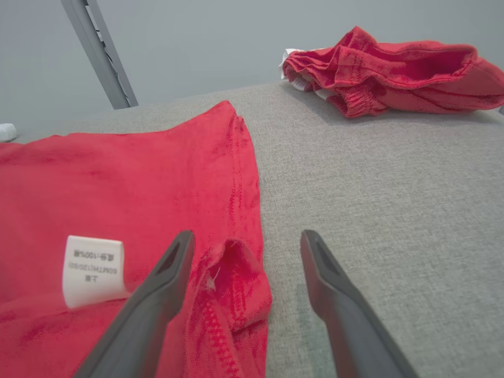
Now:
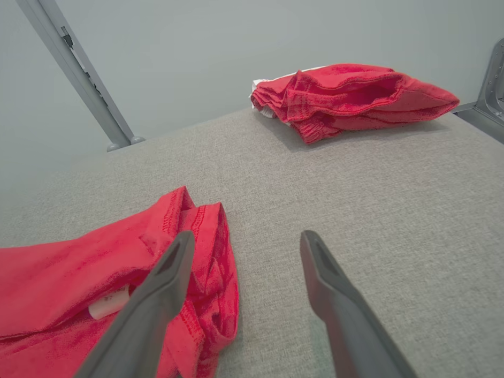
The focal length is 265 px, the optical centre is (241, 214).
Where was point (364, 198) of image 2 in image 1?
[420, 180]
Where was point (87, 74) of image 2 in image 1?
[98, 32]
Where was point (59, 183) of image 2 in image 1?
[52, 133]
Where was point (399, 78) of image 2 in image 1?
[469, 52]
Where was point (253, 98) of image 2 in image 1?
[286, 66]
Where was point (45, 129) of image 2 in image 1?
[43, 84]
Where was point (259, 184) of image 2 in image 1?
[292, 154]
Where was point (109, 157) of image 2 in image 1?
[112, 114]
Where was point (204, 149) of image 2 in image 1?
hidden
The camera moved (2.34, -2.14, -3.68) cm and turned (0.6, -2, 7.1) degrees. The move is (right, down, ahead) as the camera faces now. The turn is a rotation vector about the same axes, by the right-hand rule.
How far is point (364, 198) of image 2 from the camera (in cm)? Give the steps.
In image 1: (420, 180)
Lens distortion: small
Without the rotation = (420, 180) rotated by (-0.6, 2, -7.1) degrees = (428, 159)
Disparity in x = 428 − 364 = 64 px
Pixels from centre = 428 − 241 = 187 px
Depth = (focal length × move right − pixels from centre × move ahead) / disparity = (265 × 2.34 − 187 × (-3.68)) / 64 = (620.1 − (-688.16)) / 64 = 1308.26 / 64 = 20.4 cm
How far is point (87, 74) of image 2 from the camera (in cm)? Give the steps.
In image 1: (98, 32)
Lens distortion: too large to triangulate
Depth ≈ 59.3 cm
